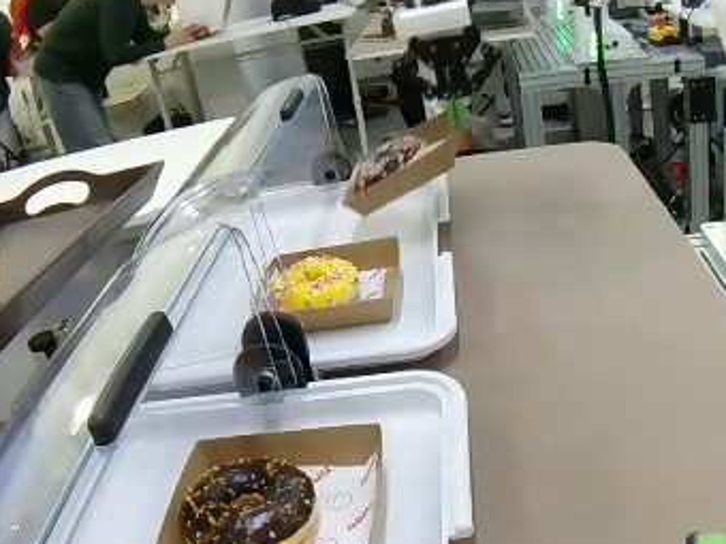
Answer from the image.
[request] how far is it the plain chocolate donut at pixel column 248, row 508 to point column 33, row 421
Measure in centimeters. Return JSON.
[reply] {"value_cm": 19.3}
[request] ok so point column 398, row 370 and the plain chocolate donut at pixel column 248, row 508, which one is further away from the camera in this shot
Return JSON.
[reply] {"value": "point column 398, row 370"}
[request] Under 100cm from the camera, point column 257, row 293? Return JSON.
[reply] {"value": true}
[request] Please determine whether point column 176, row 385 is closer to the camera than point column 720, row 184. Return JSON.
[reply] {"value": true}
